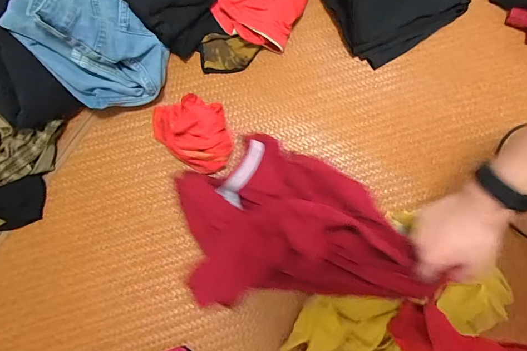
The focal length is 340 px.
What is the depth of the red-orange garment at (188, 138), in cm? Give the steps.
Edge pixels: (153, 135), (232, 135)
True size ~ 13.4 cm
Apparent size = 232 - 153 = 79 px
Depth = focal length * true size / apparent size = 340 * 13.4 / 79 = 57.7 cm
